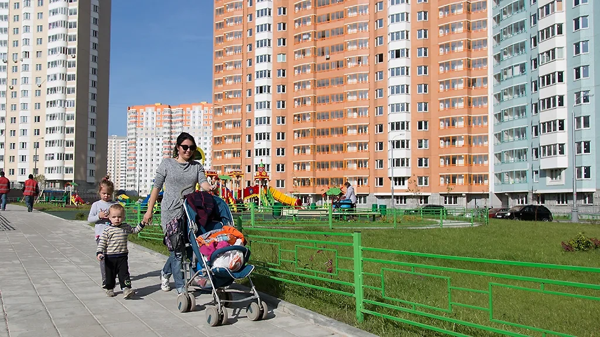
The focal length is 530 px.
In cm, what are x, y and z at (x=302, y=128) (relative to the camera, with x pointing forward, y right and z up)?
(7719, 38, 584)

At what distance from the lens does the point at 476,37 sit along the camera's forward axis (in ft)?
219

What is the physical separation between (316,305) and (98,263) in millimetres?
5970

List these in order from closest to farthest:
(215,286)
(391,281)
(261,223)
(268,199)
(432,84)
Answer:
(215,286)
(391,281)
(261,223)
(268,199)
(432,84)

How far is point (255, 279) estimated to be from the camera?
8.71 m

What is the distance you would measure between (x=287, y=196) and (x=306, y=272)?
3771 centimetres

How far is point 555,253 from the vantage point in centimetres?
1692

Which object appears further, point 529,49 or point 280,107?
point 280,107

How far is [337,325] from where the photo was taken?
6.00 meters

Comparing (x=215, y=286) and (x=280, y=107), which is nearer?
(x=215, y=286)

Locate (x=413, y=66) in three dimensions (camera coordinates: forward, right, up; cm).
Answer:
(6881, 1479, 1327)

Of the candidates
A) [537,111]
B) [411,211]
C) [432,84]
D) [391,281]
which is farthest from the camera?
[432,84]

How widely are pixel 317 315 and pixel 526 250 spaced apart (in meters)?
13.0

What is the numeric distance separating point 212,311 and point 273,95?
7498 centimetres

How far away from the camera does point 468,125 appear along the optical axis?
6638 centimetres

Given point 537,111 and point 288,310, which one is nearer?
point 288,310

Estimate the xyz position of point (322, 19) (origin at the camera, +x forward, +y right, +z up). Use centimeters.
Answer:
(7712, 328, 2169)

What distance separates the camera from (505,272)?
12.9 metres

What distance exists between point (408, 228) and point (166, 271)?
63.4 feet

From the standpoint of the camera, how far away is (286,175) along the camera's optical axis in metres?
78.2

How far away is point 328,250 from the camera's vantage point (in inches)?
290

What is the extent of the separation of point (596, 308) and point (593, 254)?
8.92 metres

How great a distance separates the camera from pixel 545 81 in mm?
55406
